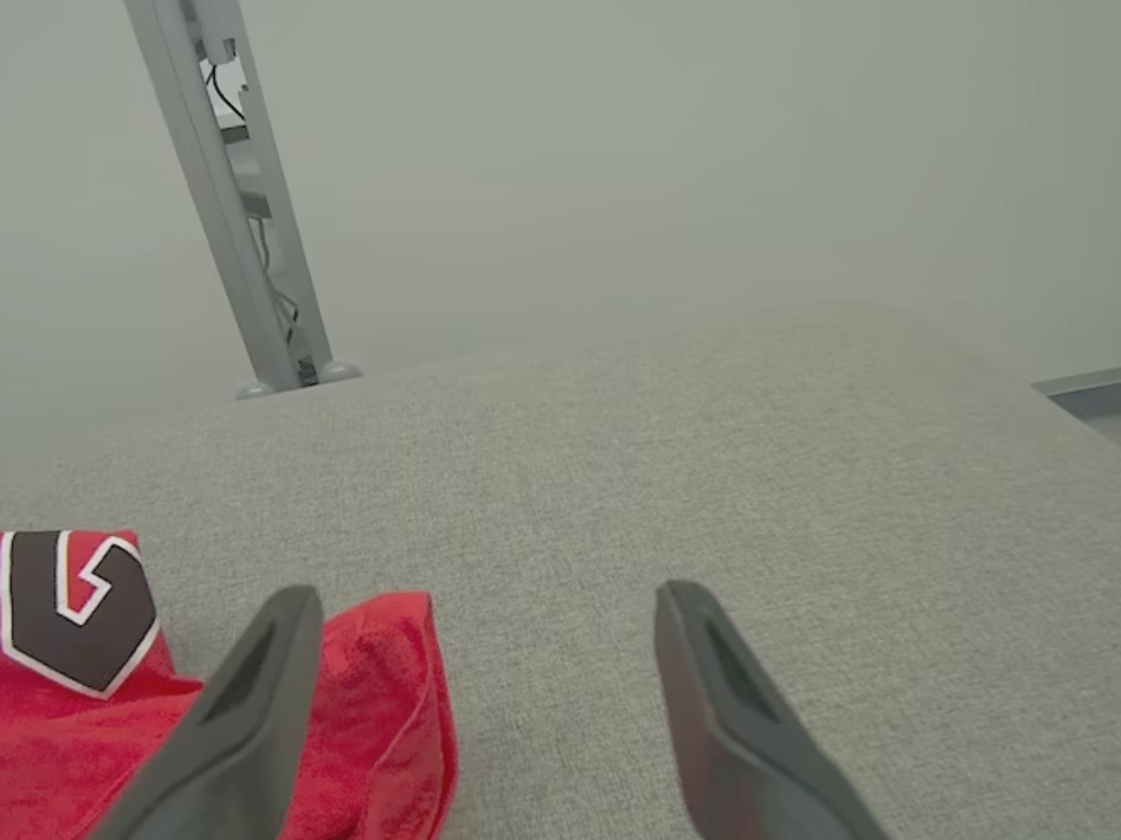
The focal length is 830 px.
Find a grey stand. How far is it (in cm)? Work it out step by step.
Location: (249, 236)
Edge pixels: (172, 134), (267, 105)
Size in pixels = √((267 - 172)² + (134 - 105)²) = 99 px
Actual size ≈ 7.4 cm
Depth = focal length × actual size / size in pixels = 830 × 7.4 / 99 = 62.0 cm
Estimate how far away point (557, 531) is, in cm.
30.9
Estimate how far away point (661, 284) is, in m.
0.738
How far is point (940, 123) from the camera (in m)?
0.685
